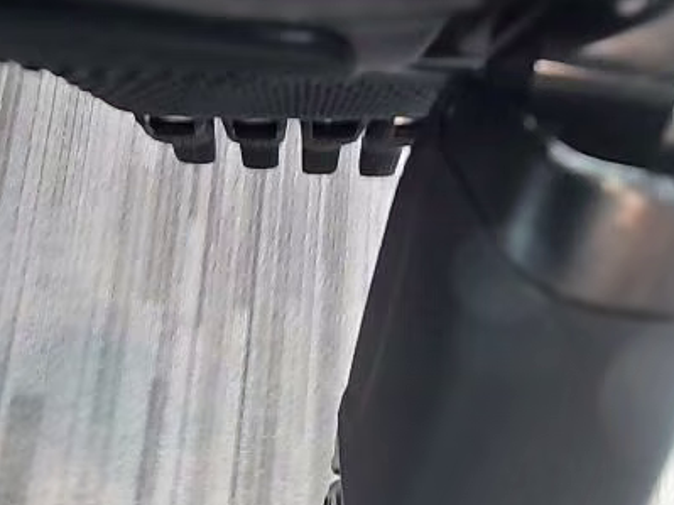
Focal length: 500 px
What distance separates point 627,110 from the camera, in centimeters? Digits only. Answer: 4.8
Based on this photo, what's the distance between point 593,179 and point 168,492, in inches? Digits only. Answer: 24.4
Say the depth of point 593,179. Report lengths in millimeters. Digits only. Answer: 42
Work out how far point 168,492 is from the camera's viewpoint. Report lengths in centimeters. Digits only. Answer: 55.7
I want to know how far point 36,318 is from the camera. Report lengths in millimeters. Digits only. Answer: 526
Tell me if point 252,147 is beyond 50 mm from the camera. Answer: Yep.
